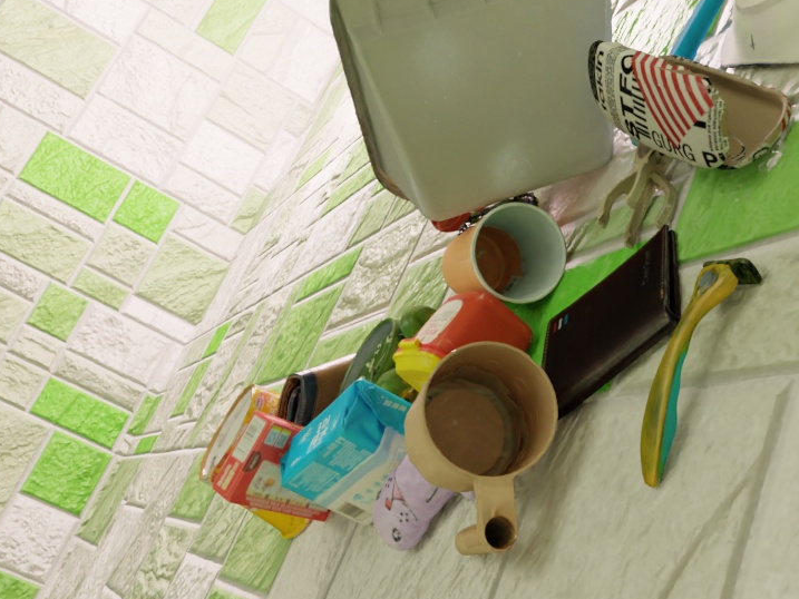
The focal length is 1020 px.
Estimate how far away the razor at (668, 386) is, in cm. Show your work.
Edge pixels: (750, 261), (642, 477)
Actual span across the view ≈ 13.2 cm
Span in the image = √((750 - 642)² + (477 - 261)²) = 241 px
Distance from the camera = focal length · actual span / span in the image = 1020 · 13.2 / 241 = 55.9 cm
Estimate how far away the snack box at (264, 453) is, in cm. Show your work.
Edge pixels: (251, 415), (326, 518)
Actual span across the view ≈ 11.4 cm
Span in the image = √((326 - 251)² + (518 - 415)²) = 127 px
Distance from the camera = focal length · actual span / span in the image = 1020 · 11.4 / 127 = 91.6 cm
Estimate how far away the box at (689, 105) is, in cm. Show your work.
Edge pixels: (588, 64), (784, 134)
Actual span across the view ≈ 13.8 cm
Span in the image = √((784 - 588)² + (134 - 64)²) = 208 px
Distance from the camera = focal length · actual span / span in the image = 1020 · 13.8 / 208 = 67.7 cm
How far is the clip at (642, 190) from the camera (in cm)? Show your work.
Edge pixels: (652, 149), (602, 228)
Actual span across the view ≈ 6.6 cm
Span in the image = √((652 - 602)² + (228 - 149)²) = 93 px
Distance from the camera = focal length · actual span / span in the image = 1020 · 6.6 / 93 = 72.4 cm
